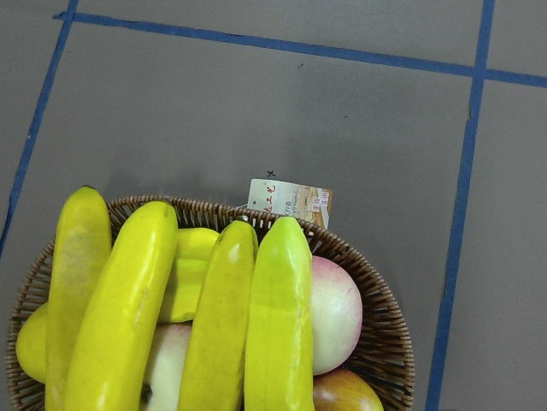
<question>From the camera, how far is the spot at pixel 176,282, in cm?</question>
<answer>28.1 cm</answer>
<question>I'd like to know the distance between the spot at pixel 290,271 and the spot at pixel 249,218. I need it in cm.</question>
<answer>9.2 cm</answer>
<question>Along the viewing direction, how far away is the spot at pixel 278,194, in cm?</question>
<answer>34.3 cm</answer>
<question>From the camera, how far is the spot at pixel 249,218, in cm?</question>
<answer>30.9 cm</answer>
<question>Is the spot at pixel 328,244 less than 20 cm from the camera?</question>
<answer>no</answer>
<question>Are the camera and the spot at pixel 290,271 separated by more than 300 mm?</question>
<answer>no</answer>
